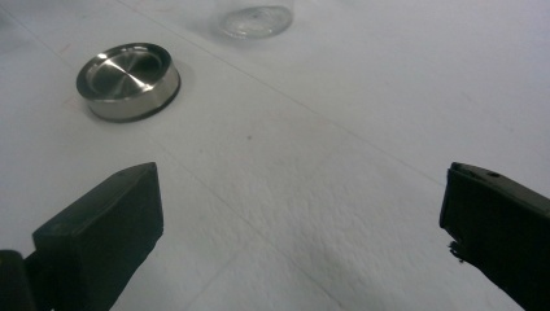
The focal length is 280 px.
Comparing the point at <306, 283> with the point at <275, 158>, the object at greater depth is the point at <275, 158>.
Comparing the point at <265, 172> with the point at <14, 130>, the object at greater depth is the point at <14, 130>.
Comparing the point at <165, 258> with the point at <466, 227>, the object at greater depth is the point at <165, 258>.
From the point at <165, 258> to the point at <275, 158> it is 3.5 inches.
The direct distance between the point at <466, 227> and the point at <306, 283> works out to 3.4 inches.
Measured from the camera, the point at <319, 183> is 6.9 inches away.
As the crow flies, the point at <319, 183> to the point at <14, 130> is 9.0 inches.
